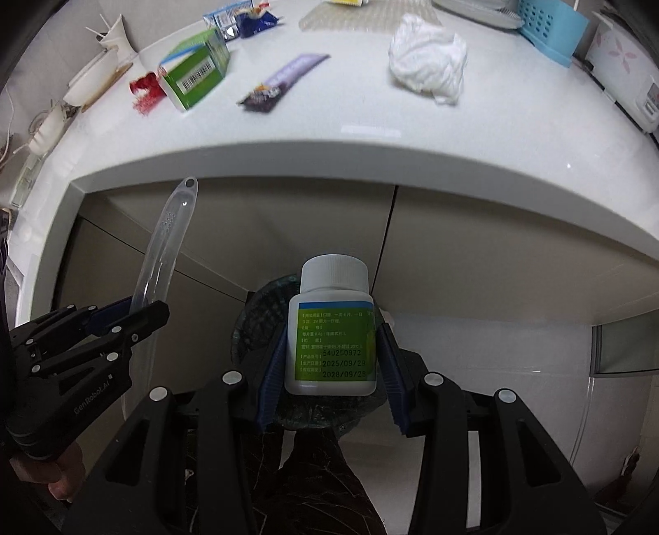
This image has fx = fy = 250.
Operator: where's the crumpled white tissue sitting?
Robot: The crumpled white tissue is on the white counter.
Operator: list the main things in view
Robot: pill-type bottle, gripper jaws, counter, green box, purple wrapper, tissue, blue basket, waste bin, cabinets
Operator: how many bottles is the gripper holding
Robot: one
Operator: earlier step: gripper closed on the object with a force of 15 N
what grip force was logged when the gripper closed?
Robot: The logged grip force was 15 N.
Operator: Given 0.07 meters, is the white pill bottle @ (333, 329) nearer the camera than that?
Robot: no
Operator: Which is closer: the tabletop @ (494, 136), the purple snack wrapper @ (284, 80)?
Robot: the tabletop
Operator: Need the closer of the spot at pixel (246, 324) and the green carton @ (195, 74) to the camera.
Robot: the green carton @ (195, 74)
